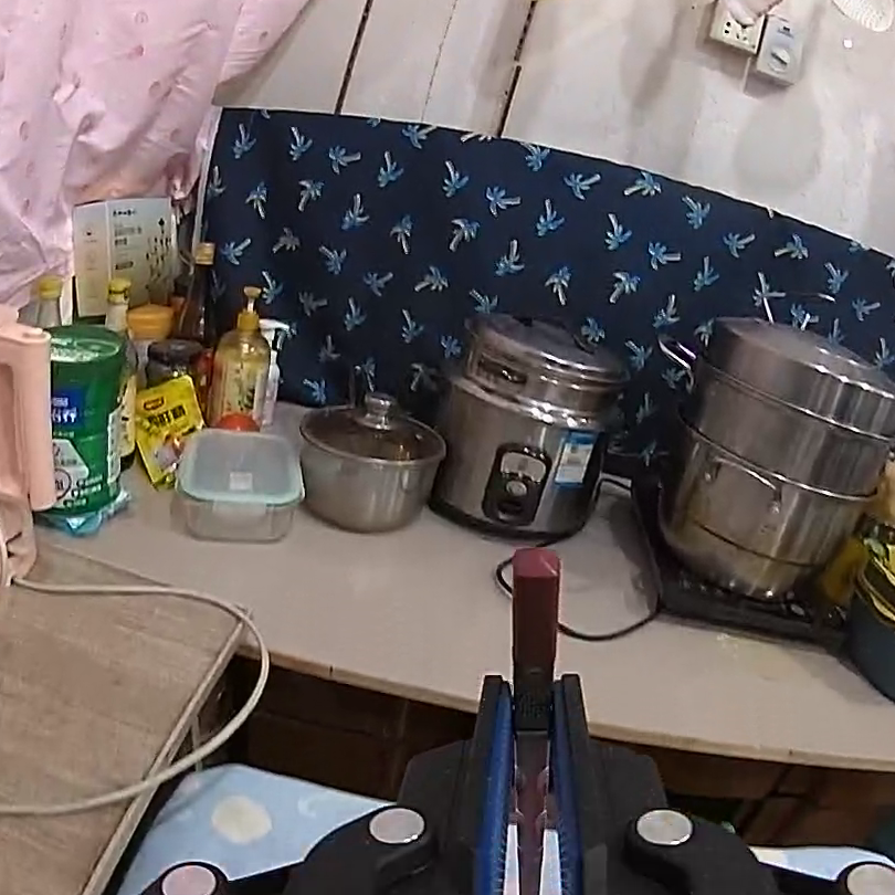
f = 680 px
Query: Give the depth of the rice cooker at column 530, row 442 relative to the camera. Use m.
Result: About 0.849 m.
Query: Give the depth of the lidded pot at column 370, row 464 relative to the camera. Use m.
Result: About 0.796 m.
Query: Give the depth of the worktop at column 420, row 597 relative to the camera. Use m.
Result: About 0.749 m.
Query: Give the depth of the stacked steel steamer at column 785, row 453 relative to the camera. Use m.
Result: About 0.759 m.
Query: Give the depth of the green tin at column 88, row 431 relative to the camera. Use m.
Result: About 0.609 m.
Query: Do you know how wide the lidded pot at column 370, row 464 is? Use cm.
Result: Something like 18.0 cm.
